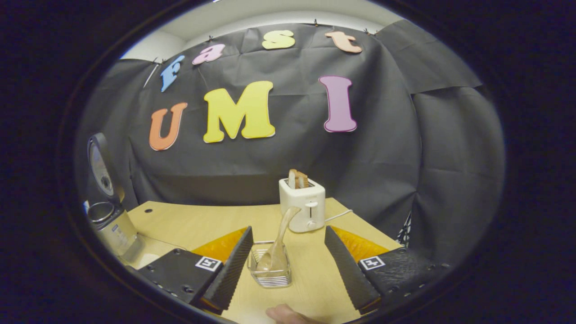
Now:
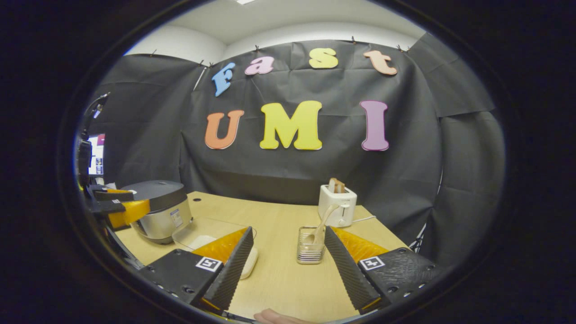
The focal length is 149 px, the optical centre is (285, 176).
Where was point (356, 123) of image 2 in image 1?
[315, 101]
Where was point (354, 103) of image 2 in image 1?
[312, 80]
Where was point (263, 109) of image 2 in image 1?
[206, 97]
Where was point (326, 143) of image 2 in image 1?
[279, 128]
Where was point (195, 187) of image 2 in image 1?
[148, 197]
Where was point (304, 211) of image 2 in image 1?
[265, 213]
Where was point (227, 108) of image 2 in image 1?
[171, 102]
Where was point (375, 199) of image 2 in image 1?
[348, 189]
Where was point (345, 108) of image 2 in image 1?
[301, 86]
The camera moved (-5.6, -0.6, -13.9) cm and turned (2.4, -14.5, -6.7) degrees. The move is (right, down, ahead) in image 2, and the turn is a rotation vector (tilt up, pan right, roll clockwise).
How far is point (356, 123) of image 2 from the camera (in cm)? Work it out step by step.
In image 1: (315, 101)
Lens distortion: too large to triangulate
Estimated depth ≈ 66.7 cm
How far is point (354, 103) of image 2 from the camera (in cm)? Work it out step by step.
In image 1: (312, 80)
Lens distortion: too large to triangulate
Estimated depth ≈ 65.5 cm
